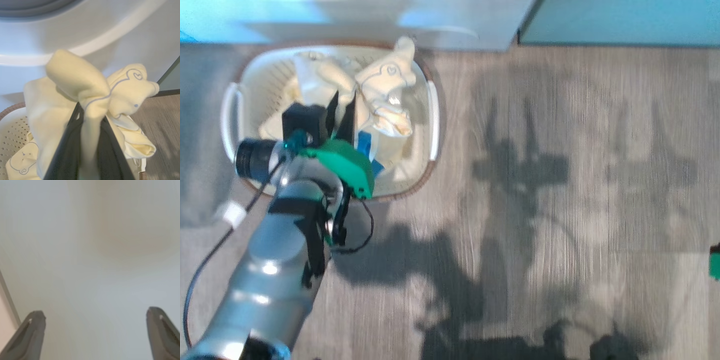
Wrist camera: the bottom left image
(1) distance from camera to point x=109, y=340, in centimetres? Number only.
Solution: 35.0
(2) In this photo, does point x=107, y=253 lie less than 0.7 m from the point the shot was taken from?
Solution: yes
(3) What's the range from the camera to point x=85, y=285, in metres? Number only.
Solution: 0.308
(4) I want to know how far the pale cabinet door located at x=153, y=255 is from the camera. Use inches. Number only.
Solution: 11.2
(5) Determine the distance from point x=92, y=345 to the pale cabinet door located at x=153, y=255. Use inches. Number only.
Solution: 6.4
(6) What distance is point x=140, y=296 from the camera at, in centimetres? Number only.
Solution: 31.3
